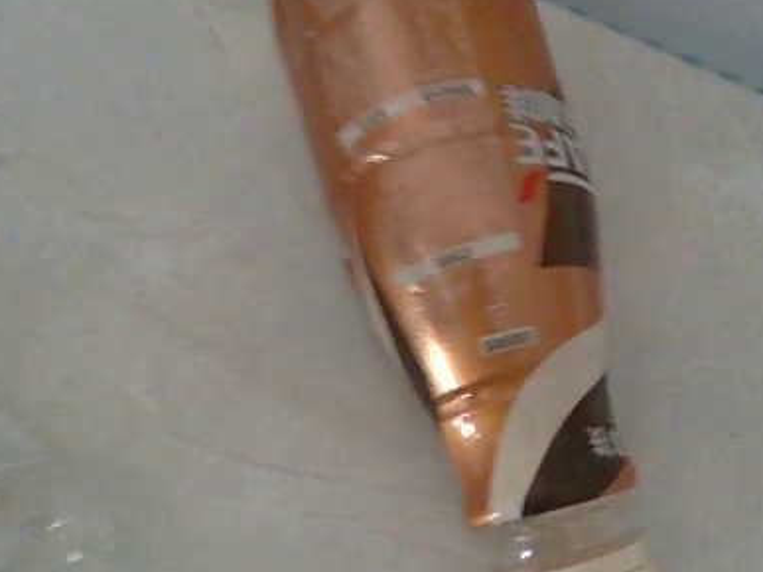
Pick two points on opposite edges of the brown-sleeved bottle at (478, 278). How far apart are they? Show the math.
Real span ≈ 4.9 cm
Opposite edges: (369, 313), (599, 241)
Span in the image = √((599 - 369)² + (313 - 241)²) = 241 px
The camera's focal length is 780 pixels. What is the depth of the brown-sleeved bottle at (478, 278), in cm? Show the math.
Distance from the camera = focal length × real span / span in the image = 780 × 4.9 / 241 = 15.9 cm
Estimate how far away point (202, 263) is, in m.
0.20
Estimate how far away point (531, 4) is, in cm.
16.5
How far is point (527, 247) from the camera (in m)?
0.15
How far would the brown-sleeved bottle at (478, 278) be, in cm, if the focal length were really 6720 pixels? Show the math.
Distance from the camera = focal length × real span / span in the image = 6720 × 4.9 / 241 = 136.6 cm
